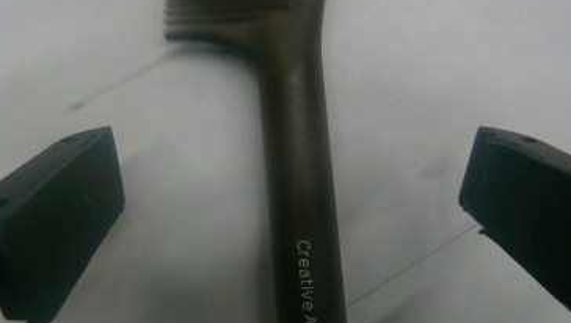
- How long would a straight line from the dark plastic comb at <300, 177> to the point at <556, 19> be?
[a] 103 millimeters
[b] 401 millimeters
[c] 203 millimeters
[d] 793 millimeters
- [a]
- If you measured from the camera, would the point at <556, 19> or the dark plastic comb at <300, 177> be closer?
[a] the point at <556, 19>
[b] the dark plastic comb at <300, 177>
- [b]
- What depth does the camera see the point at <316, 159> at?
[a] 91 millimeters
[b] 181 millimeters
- [a]
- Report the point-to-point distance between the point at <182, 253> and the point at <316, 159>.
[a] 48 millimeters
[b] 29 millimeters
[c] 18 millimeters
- [a]
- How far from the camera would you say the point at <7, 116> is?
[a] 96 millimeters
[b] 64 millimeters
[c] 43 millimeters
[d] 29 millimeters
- [a]
